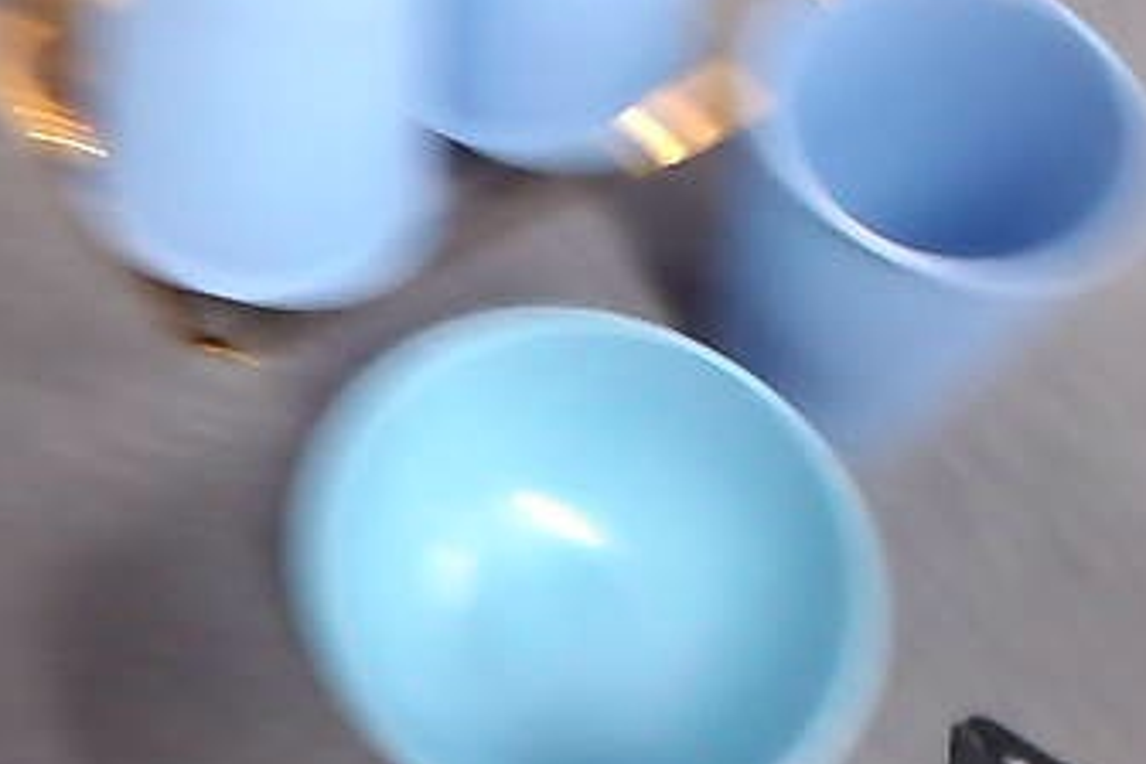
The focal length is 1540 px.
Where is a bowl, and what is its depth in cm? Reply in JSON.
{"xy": [584, 571], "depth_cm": 37.2}
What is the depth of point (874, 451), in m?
0.41
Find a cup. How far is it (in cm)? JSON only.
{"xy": [949, 172], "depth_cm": 36.9}
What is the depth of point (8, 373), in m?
0.40
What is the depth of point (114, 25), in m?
0.32
